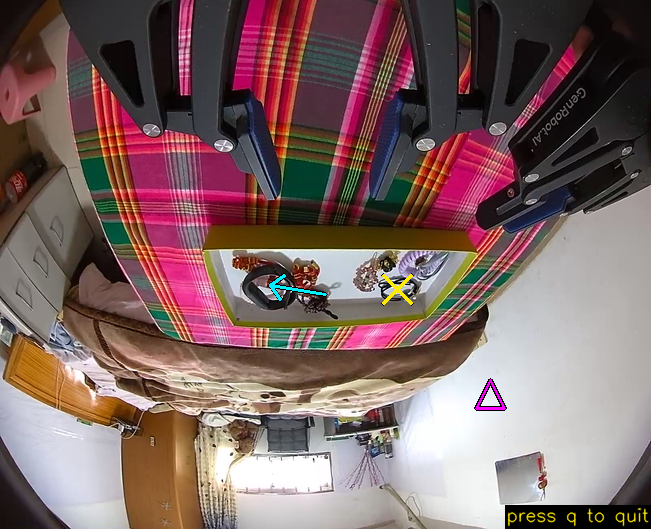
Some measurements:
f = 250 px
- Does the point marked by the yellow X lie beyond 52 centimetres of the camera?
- nope
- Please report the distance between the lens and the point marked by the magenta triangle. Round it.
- Roughly 122 centimetres.
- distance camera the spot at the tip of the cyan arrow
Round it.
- 27 centimetres or so.
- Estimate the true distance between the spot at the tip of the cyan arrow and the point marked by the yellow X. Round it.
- About 17 centimetres apart.
